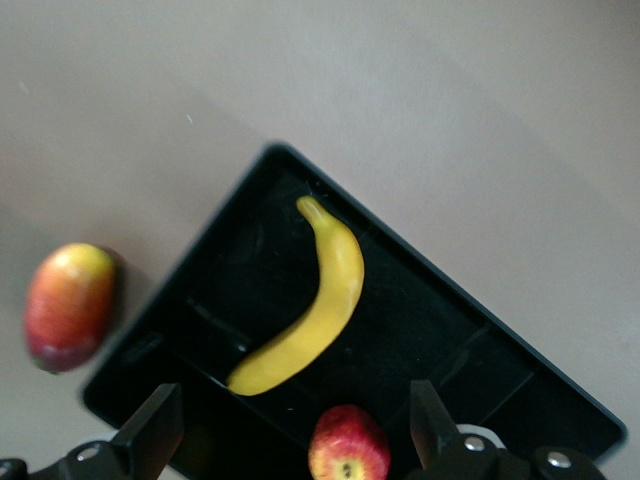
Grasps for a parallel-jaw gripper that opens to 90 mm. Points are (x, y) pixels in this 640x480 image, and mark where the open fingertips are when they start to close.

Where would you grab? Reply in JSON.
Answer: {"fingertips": [[291, 301], [352, 325]]}

